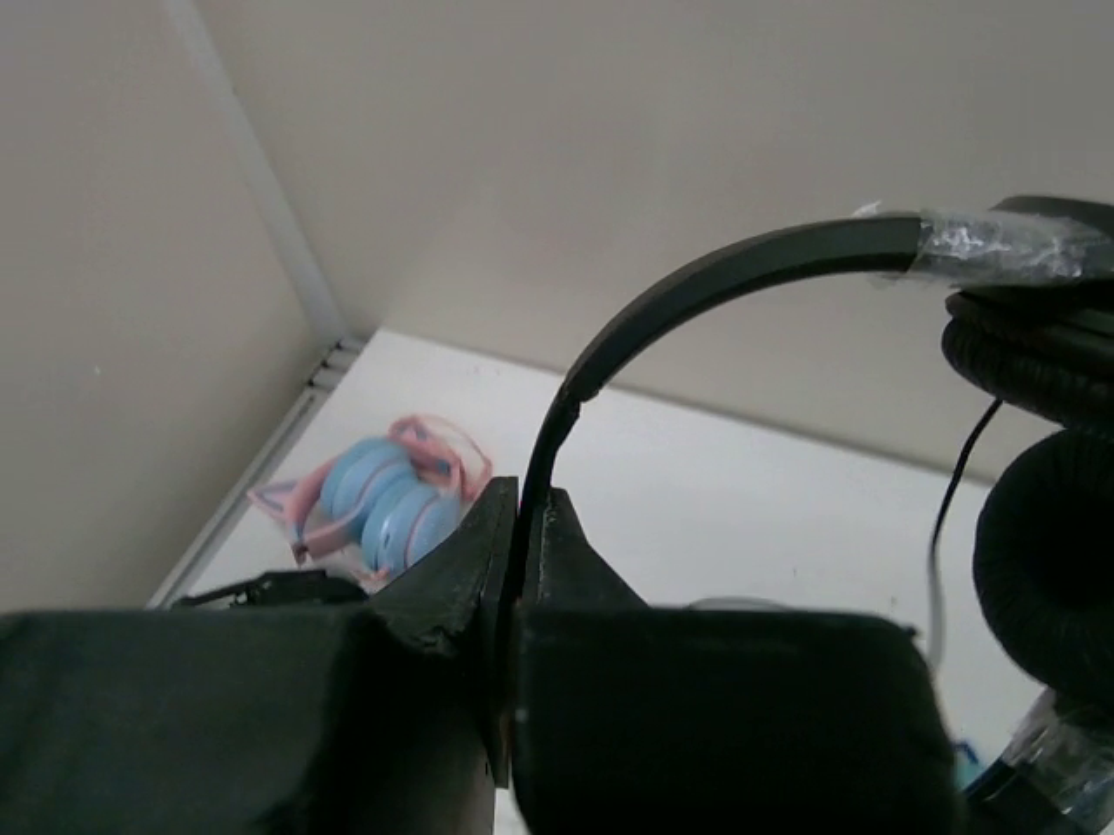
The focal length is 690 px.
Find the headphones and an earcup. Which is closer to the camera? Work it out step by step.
Headphones: at (395, 491), depth ≈ 56.0 cm
Earcup: at (1046, 522), depth ≈ 16.1 cm
Compare the depths: 16.1 < 56.0
Closer: earcup
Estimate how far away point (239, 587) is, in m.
0.52
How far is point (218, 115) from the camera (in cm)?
58.1
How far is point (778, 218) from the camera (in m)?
0.49
